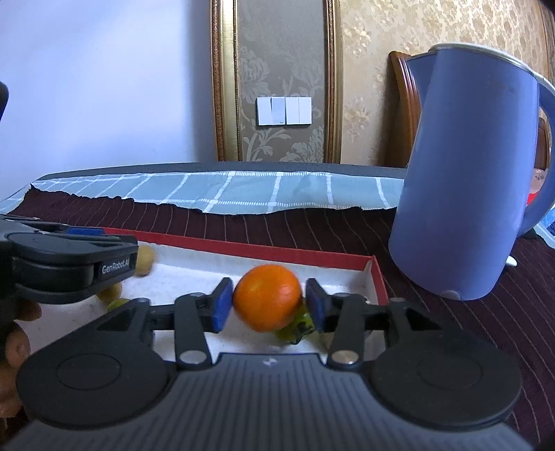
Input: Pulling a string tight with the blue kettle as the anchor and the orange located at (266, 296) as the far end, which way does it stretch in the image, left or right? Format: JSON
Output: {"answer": "left"}
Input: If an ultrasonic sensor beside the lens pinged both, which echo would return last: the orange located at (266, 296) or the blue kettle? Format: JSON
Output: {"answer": "the blue kettle"}
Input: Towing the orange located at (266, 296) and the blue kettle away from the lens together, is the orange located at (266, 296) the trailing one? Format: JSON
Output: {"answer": "yes"}
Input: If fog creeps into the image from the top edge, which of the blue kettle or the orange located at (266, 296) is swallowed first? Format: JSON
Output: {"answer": "the blue kettle"}
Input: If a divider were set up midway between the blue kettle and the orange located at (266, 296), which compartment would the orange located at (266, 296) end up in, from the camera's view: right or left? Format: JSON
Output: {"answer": "left"}
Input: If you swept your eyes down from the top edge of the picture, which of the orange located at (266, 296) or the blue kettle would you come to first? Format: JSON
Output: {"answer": "the blue kettle"}
